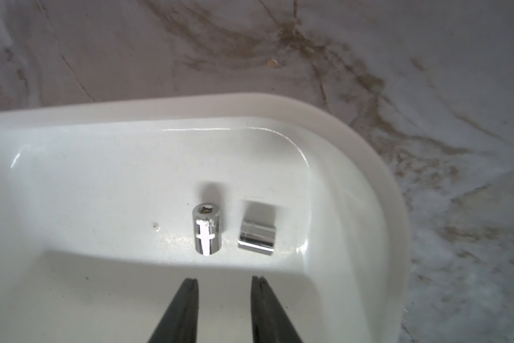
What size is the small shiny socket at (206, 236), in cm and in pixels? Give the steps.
Physical span ≈ 3.7 cm
Edge pixels: (205, 203), (208, 255)
Apparent span = √((208 − 205)² + (255 − 203)²) = 52 px
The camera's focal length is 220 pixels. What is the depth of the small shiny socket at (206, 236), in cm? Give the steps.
Depth = focal length × physical span ÷ apparent span = 220 × 3.7 ÷ 52 = 15.7 cm
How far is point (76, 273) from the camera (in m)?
0.188
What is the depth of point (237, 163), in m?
0.132
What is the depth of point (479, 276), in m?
0.130
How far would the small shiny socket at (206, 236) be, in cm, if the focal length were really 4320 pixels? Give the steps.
Depth = focal length × physical span ÷ apparent span = 4320 × 3.7 ÷ 52 = 307.4 cm
